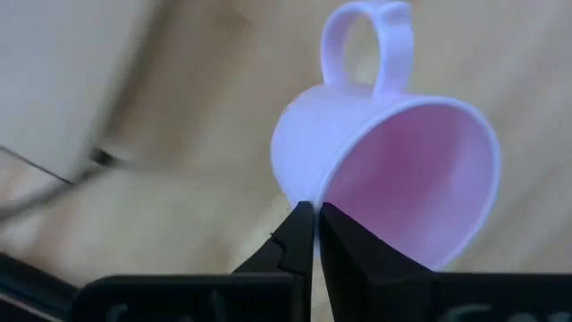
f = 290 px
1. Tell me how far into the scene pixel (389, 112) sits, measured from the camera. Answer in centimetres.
Roughly 10.7cm from the viewpoint.
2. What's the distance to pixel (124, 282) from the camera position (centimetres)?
That's 3.4cm.
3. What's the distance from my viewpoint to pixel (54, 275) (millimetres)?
Approximately 287mm.
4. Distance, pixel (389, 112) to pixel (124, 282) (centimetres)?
They're about 9.8cm apart.
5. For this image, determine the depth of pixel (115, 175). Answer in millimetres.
262mm.
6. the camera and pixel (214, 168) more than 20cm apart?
yep
